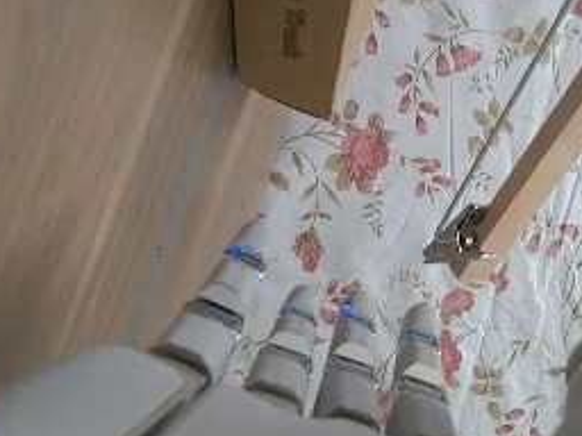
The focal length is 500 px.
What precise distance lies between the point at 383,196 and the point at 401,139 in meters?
0.066

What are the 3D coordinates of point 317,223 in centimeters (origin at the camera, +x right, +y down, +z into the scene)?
(3.5, 0.8, 60.9)

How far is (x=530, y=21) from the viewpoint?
0.614 meters

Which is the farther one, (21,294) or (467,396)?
(467,396)

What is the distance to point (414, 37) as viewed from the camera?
0.624 metres

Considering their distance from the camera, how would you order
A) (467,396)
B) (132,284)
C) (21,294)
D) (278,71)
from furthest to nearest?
(467,396)
(278,71)
(132,284)
(21,294)

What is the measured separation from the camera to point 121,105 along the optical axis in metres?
0.236

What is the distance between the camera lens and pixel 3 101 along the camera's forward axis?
170 millimetres

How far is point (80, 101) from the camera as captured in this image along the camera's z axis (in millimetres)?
207

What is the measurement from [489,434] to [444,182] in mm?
295

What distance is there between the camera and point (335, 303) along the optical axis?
0.597m

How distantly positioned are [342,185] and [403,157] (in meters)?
0.080

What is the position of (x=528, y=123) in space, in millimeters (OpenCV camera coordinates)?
(291, -106, 602)

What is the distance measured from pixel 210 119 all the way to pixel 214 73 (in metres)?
0.028

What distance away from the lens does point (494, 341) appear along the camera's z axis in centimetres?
57.9

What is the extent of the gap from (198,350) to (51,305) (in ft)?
0.452

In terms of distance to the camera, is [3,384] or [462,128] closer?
[3,384]

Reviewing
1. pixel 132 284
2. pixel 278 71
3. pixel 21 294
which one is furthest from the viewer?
pixel 278 71

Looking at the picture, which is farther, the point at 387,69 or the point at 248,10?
the point at 387,69

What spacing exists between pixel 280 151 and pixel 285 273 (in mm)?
132

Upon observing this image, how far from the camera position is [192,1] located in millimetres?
273

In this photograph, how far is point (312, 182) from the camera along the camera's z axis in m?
0.614

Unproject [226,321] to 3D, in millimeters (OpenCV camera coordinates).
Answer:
(-16, 25, 131)
